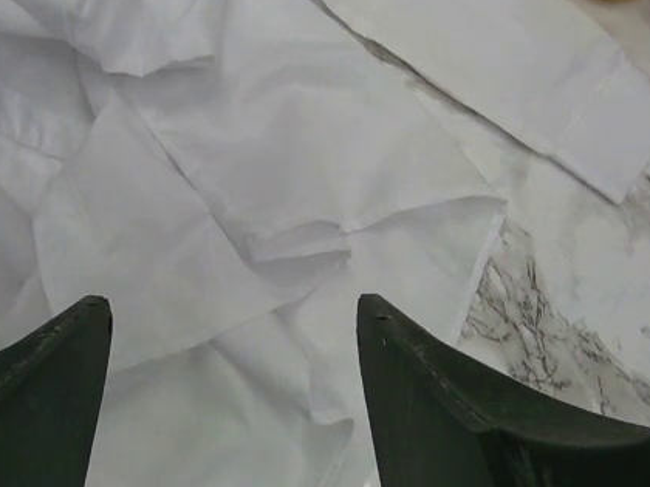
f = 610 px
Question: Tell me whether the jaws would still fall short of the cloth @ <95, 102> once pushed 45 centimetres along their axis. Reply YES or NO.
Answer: NO

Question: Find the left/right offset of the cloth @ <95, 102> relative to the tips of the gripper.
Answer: left 78 millimetres

